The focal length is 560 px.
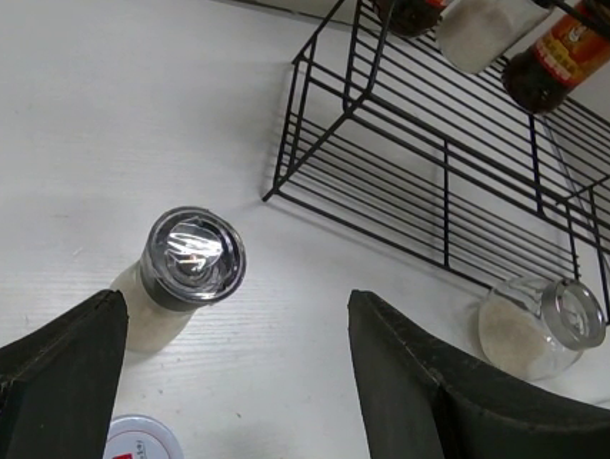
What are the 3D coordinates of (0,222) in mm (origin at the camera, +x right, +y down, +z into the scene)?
(-227, -5, 399)

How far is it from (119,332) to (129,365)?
0.29m

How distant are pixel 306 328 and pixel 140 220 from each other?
173mm

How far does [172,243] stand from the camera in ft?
1.01

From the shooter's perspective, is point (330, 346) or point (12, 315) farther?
point (330, 346)

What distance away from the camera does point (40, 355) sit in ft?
0.30

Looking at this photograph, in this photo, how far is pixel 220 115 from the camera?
552 millimetres

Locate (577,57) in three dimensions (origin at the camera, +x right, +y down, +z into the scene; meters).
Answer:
(0.236, -0.149, 0.506)

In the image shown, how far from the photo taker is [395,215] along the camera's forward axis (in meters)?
0.62

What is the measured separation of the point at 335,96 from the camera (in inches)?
25.69

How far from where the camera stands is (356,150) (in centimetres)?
63.1

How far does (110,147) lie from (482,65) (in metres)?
0.35

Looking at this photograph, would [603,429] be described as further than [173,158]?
No

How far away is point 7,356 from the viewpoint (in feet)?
0.30

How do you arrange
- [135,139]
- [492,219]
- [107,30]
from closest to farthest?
[135,139] < [107,30] < [492,219]

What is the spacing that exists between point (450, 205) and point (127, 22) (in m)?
0.41

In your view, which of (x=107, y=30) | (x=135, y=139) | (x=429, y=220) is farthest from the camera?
(x=429, y=220)

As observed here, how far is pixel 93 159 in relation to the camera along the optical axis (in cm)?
46.0

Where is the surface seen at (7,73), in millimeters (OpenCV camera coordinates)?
(-250, -131, 451)

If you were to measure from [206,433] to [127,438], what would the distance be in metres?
0.13

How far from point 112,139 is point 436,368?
1.450ft

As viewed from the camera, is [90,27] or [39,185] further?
[90,27]

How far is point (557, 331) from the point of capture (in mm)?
529
